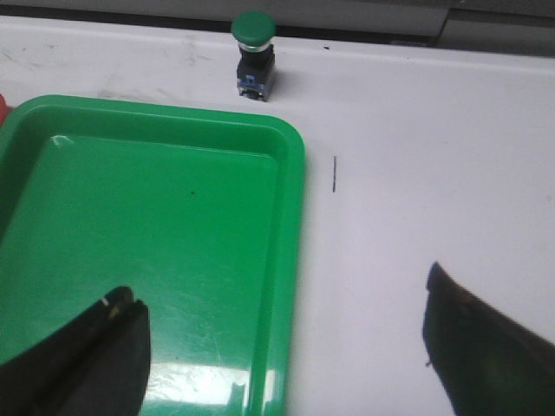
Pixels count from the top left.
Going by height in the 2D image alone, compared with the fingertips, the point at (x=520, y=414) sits lower.
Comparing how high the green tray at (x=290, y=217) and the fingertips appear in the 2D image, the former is higher.
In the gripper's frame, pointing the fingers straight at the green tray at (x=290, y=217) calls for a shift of 0.3 inches right and 2.4 inches down.
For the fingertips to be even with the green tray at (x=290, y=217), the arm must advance 8.2 inches.
